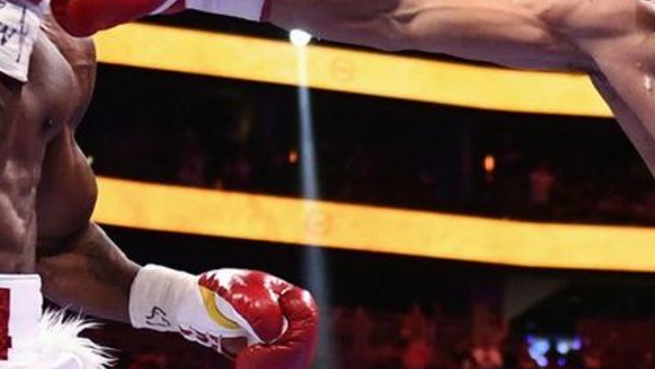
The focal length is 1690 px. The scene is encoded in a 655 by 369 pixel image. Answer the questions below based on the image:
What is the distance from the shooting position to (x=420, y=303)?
1253cm

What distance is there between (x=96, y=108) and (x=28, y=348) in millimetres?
9581

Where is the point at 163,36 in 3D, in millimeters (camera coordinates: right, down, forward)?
(-1076, -977, 11284)

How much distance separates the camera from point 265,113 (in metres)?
12.5

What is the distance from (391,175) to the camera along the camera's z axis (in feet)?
40.4

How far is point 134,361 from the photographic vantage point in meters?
9.70

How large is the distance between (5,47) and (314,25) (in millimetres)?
389

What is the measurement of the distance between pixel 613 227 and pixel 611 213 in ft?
0.43

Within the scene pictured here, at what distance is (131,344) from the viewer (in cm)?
1021

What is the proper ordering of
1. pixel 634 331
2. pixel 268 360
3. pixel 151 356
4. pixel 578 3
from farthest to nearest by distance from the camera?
pixel 634 331
pixel 151 356
pixel 268 360
pixel 578 3

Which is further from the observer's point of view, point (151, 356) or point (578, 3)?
point (151, 356)

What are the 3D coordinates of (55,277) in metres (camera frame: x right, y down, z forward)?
(-0.43, 0.15, 2.72)

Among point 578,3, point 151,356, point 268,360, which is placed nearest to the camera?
point 578,3

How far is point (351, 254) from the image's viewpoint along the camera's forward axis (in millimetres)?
12429

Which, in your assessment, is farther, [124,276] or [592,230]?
[592,230]

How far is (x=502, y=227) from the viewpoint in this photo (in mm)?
12279

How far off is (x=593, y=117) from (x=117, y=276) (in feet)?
32.7

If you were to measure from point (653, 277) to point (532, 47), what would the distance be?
10.4 metres

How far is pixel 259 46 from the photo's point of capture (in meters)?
11.5

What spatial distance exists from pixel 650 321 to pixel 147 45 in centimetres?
401

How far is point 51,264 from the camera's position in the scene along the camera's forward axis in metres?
2.73

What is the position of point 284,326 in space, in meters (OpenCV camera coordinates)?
(-0.07, 0.22, 2.68)

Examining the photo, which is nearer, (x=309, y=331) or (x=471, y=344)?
(x=309, y=331)
